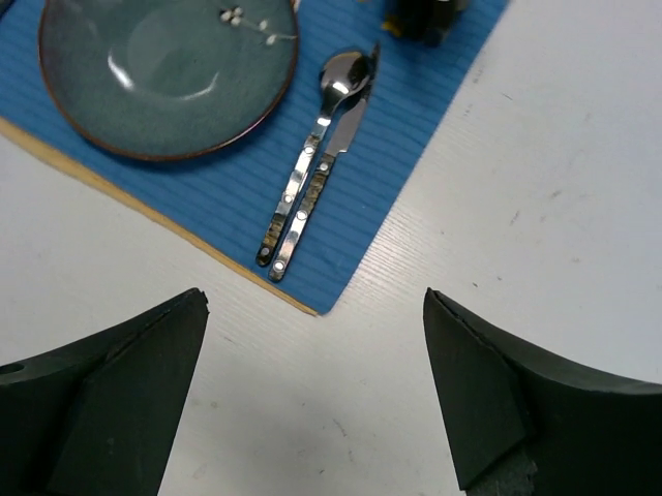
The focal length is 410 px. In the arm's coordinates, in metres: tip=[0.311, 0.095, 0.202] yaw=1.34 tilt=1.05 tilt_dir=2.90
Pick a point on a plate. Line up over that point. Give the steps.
Plate: pixel (159, 80)
Going straight down, the gripper lands at: (317, 310)
Error right in the picture ≈ -0.139 m
Error up in the picture ≈ 0.193 m
Picture right, in the arm's axes = (cos(yaw), sin(yaw)) = (cos(1.34), sin(1.34)) = (0.229, 0.973)
Picture up, in the arm's axes = (-sin(yaw), cos(yaw)) = (-0.973, 0.229)
Move = error right · picture right + error up · picture up = -0.139 · (0.229, 0.973) + 0.193 · (-0.973, 0.229) = (-0.220, -0.091) m
New position = tip + move = (0.311, 0.095) + (-0.220, -0.091) = (0.091, 0.004) m
Distance to move = √((-0.220)² + (-0.091)²) = 0.238 m
Lined up before the move (within 0.02 m)? 0.238 ≥ 0.02, so no
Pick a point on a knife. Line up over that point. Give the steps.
Knife: pixel (348, 126)
Going straight down, the gripper lands at: (317, 310)
Error right in the picture ≈ 0.024 m
Error up in the picture ≈ 0.158 m
Picture right, in the arm's axes = (cos(yaw), sin(yaw)) = (cos(1.34), sin(1.34)) = (0.229, 0.973)
Picture up, in the arm's axes = (-sin(yaw), cos(yaw)) = (-0.973, 0.229)
Move = error right · picture right + error up · picture up = 0.024 · (0.229, 0.973) + 0.158 · (-0.973, 0.229) = (-0.148, 0.060) m
New position = tip + move = (0.311, 0.095) + (-0.148, 0.060) = (0.163, 0.155) m
Distance to move = √((-0.148)² + 0.060²) = 0.160 m
Lined up before the move (within 0.02 m)? 0.160 ≥ 0.02, so no
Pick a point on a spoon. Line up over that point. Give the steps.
Spoon: pixel (345, 71)
Going straight down, the gripper lands at: (317, 310)
Error right in the picture ≈ 0.022 m
Error up in the picture ≈ 0.205 m
Picture right, in the arm's axes = (cos(yaw), sin(yaw)) = (cos(1.34), sin(1.34)) = (0.229, 0.973)
Picture up, in the arm's axes = (-sin(yaw), cos(yaw)) = (-0.973, 0.229)
Move = error right · picture right + error up · picture up = 0.022 · (0.229, 0.973) + 0.205 · (-0.973, 0.229) = (-0.194, 0.068) m
New position = tip + move = (0.311, 0.095) + (-0.194, 0.068) = (0.117, 0.163) m
Distance to move = √((-0.194)² + 0.068²) = 0.206 m
Lined up before the move (within 0.02 m)? 0.206 ≥ 0.02, so no
